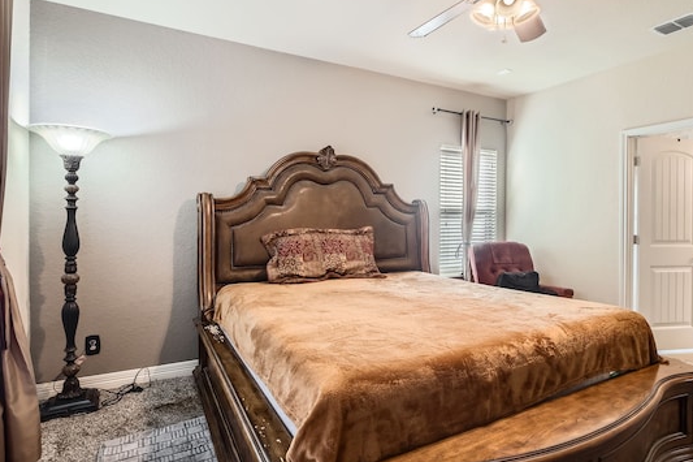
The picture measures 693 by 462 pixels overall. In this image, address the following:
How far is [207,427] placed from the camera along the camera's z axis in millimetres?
2365

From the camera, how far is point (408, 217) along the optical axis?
3896 mm

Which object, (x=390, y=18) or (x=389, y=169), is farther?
(x=389, y=169)

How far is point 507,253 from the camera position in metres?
4.06

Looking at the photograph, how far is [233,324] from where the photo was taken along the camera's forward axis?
2281mm

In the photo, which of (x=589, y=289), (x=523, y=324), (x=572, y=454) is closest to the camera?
(x=572, y=454)

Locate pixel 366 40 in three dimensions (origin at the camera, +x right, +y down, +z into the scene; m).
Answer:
(0.17, -1.63, 3.20)

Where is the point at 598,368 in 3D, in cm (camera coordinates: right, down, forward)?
(119, 65, 177)

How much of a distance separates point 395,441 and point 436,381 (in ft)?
0.76

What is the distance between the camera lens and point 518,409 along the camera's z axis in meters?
1.50

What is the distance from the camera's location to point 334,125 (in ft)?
12.2

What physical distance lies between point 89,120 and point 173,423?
220 cm

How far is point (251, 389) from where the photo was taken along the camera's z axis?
5.71ft

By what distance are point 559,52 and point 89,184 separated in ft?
13.3

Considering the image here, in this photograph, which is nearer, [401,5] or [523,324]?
[523,324]

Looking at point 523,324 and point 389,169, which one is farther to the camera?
point 389,169

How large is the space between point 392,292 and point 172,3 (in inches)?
99.8

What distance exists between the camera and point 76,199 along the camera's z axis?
8.40ft

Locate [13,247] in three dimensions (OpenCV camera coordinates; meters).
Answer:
(-2.04, 0.10, 2.41)

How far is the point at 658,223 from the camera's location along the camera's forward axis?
11.8 feet

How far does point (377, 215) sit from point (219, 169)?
4.98ft

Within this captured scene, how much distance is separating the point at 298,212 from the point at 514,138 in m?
3.02

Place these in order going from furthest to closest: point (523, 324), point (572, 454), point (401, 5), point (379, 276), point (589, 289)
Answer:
point (589, 289), point (379, 276), point (401, 5), point (523, 324), point (572, 454)
